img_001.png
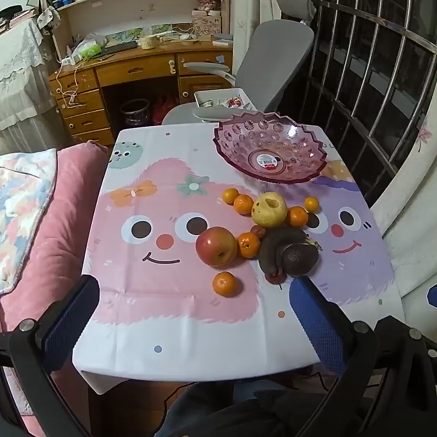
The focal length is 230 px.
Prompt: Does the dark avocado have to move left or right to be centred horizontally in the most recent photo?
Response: left

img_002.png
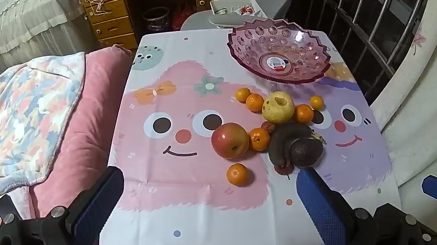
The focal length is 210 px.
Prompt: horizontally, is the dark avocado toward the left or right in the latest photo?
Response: right

